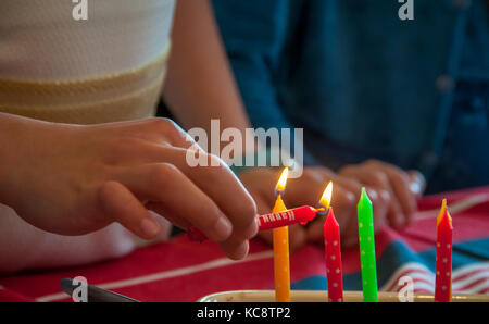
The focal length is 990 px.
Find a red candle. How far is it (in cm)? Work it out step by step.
Position in the image: (271, 221)
Opposite edges: (188, 236), (323, 211)
Apparent size = √((323 − 188)² + (236 − 211)²) = 137 px
True size ≈ 7.2 cm
Depth = focal length × true size ÷ apparent size = 990 × 7.2 ÷ 137 = 52.0 cm
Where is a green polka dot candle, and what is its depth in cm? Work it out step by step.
Position in the image: (367, 248)
Opposite edges: (363, 188), (371, 301)
Apparent size = √((371 − 363)² + (301 − 188)²) = 113 px
True size ≈ 6.1 cm
Depth = focal length × true size ÷ apparent size = 990 × 6.1 ÷ 113 = 53.4 cm
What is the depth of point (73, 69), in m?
0.682
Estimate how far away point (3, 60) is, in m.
0.655
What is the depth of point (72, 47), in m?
0.677
